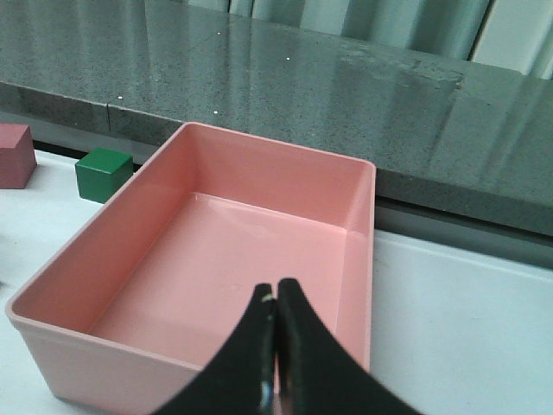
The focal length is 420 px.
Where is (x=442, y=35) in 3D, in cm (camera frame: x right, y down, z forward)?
(36.9, -37.1, 96.7)

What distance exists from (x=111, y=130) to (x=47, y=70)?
0.156 meters

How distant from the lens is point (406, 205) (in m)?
0.541

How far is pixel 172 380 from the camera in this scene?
275 millimetres

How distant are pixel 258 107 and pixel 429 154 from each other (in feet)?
0.810

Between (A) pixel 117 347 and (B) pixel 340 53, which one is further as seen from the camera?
(B) pixel 340 53

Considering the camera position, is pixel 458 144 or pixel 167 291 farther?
pixel 458 144

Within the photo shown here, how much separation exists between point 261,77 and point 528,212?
1.491ft

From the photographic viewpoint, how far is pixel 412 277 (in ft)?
1.635

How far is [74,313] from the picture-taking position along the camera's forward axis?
0.350 m

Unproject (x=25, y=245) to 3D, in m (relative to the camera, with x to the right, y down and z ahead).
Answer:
(-0.278, 0.052, 0.467)

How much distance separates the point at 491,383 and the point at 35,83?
648 mm

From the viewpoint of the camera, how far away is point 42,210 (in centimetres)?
51.9

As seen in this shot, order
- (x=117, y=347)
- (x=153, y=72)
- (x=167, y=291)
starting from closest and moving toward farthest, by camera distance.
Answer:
(x=117, y=347)
(x=167, y=291)
(x=153, y=72)

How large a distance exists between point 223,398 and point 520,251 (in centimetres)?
56.6

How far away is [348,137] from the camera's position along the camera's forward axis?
0.575m

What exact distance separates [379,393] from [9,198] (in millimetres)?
582

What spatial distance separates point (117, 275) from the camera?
410mm

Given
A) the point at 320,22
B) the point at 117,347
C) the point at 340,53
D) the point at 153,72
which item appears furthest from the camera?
the point at 320,22

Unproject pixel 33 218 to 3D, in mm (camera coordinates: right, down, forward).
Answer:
(-292, 23, 505)

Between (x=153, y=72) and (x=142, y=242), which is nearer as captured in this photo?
(x=142, y=242)

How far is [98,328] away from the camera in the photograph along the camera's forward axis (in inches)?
14.93

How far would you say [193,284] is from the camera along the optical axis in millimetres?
437
